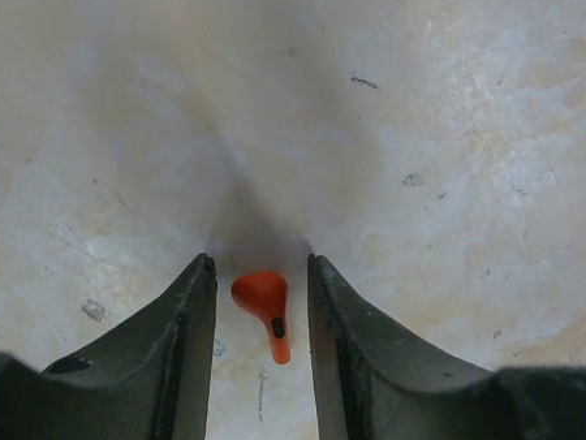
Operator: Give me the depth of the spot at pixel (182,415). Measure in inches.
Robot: 3.3 inches
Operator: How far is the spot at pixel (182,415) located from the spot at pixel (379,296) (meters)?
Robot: 0.088 meters
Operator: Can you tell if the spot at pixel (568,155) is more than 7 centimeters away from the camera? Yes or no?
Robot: Yes
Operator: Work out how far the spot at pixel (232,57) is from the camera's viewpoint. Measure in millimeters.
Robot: 132 millimeters
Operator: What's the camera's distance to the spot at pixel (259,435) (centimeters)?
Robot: 17.3 centimeters
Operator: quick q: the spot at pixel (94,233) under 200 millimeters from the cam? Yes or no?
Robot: Yes
